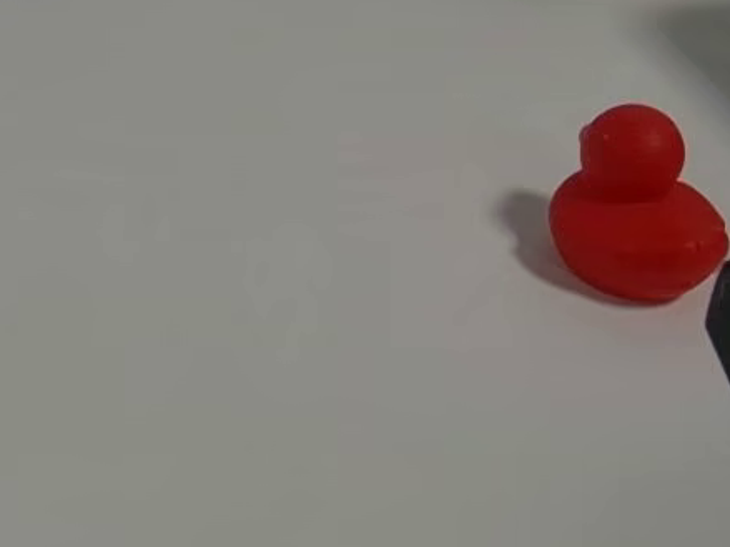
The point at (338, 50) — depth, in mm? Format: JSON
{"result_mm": 412}
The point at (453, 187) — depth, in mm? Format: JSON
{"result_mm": 351}
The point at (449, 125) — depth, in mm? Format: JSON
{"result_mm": 378}
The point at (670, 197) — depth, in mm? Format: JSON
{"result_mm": 310}
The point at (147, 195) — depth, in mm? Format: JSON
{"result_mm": 333}
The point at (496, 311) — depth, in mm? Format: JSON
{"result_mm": 306}
